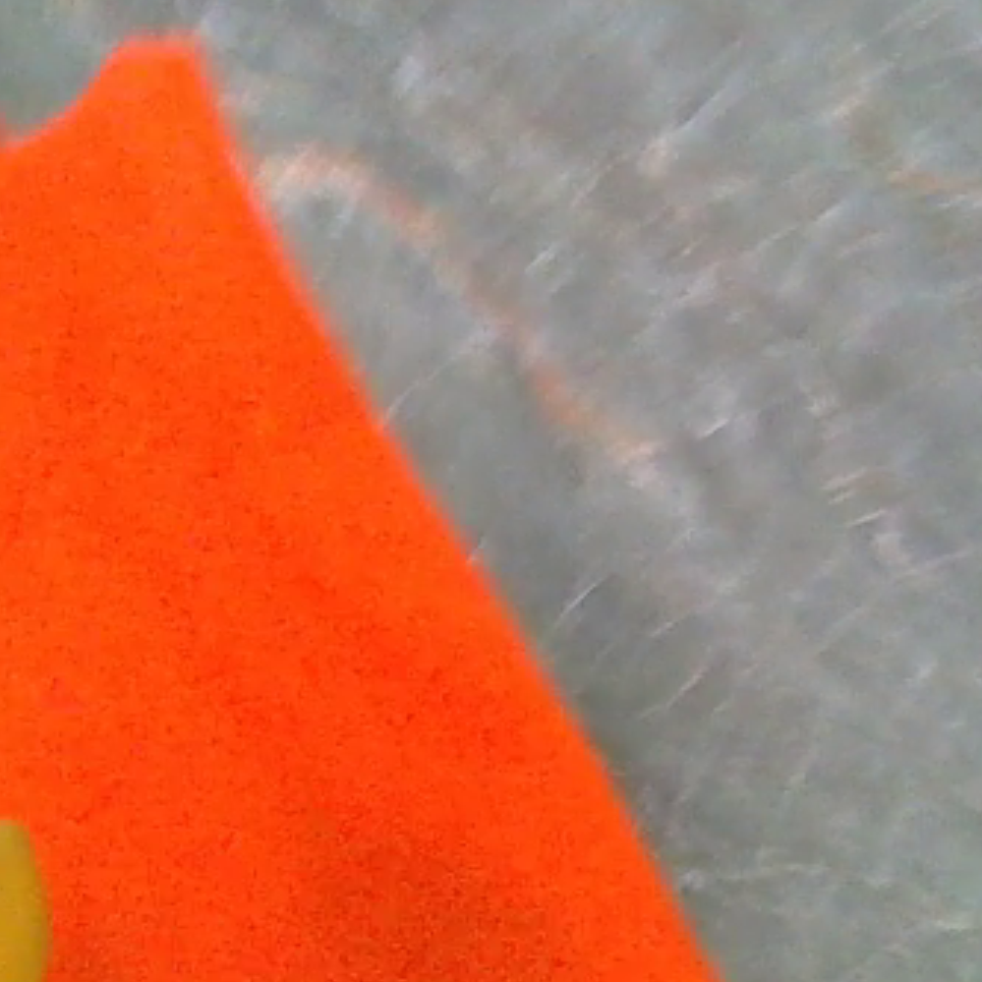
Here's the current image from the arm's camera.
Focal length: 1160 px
1. Tell me how much farther the gripper must advance to line up with the cloth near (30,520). Measure in cm.
Around 7.7 centimetres forward.
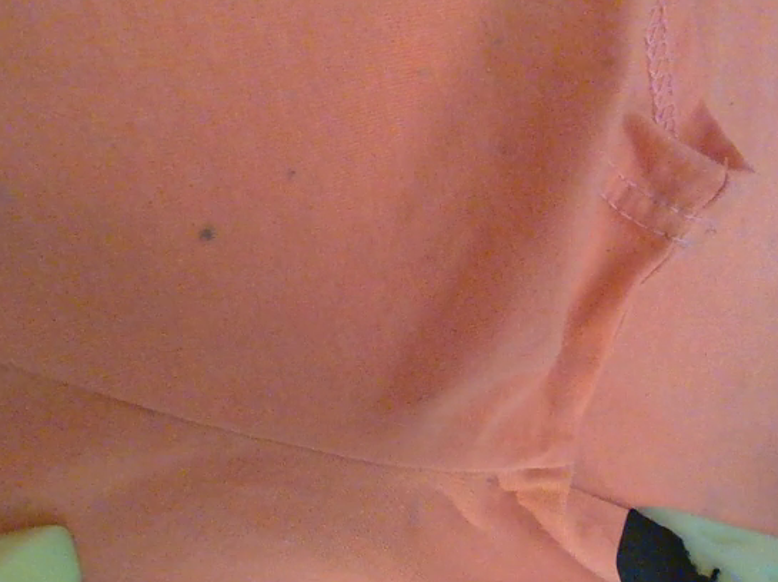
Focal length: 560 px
2. Tell me how much farther the gripper must advance to line up with the orange cloth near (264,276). Measure in cm.
Around 2.6 centimetres forward.
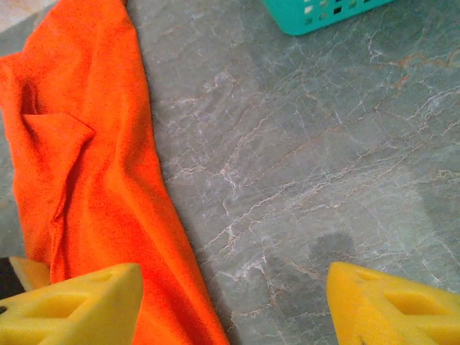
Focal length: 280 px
3. Tell me how much farther the gripper must advance to line up with the teal basket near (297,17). Measure in cm.
Around 15.9 centimetres forward.
